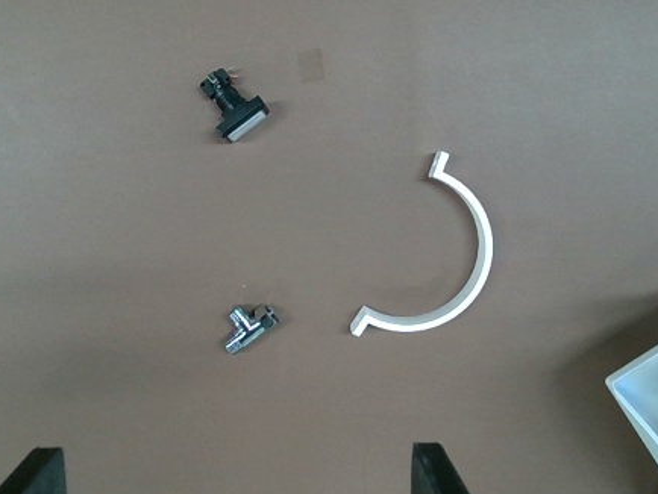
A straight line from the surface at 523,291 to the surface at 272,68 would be 32.7 cm long.
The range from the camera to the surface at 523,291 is 59.5 cm.
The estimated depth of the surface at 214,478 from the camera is 61.1 cm.
